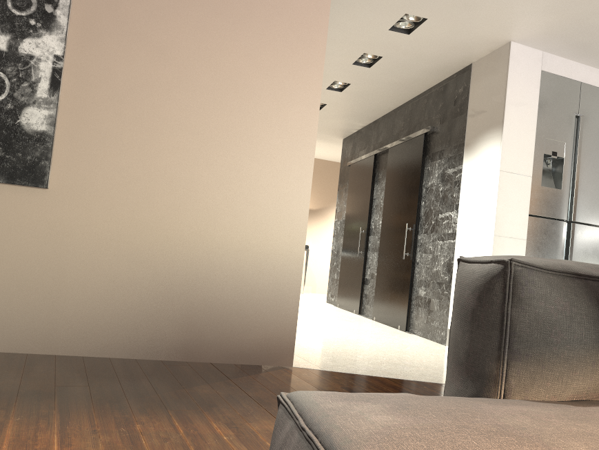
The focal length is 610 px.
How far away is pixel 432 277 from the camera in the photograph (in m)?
5.58

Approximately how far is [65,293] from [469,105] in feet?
11.9

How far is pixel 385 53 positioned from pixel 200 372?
339 centimetres

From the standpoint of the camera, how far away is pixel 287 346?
3521mm

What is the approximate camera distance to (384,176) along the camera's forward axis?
723 cm

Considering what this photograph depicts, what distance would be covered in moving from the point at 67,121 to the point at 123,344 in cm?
122

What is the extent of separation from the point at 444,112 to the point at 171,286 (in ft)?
11.3

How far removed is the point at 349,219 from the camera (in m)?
8.28

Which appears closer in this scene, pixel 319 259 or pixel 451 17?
pixel 451 17

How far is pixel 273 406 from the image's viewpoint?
8.43 feet

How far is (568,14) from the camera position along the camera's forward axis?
4.10 metres

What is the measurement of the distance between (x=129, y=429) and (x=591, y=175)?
435 cm

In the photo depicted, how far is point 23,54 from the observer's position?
3.26 m

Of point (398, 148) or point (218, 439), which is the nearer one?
point (218, 439)

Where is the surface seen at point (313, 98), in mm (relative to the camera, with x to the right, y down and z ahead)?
(89, -747, 3600)

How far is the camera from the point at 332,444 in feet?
2.67

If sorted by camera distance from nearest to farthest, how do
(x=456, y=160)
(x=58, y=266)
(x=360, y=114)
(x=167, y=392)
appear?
(x=167, y=392), (x=58, y=266), (x=456, y=160), (x=360, y=114)

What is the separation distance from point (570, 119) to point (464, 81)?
1.00m

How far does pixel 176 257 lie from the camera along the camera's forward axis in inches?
134

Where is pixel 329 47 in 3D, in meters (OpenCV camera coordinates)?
(0.27, -1.56, 5.36)

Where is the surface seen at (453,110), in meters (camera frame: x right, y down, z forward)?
(1.43, -1.06, 5.55)

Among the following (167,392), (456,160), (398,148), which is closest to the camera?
(167,392)

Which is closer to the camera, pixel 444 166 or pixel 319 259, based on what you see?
pixel 444 166
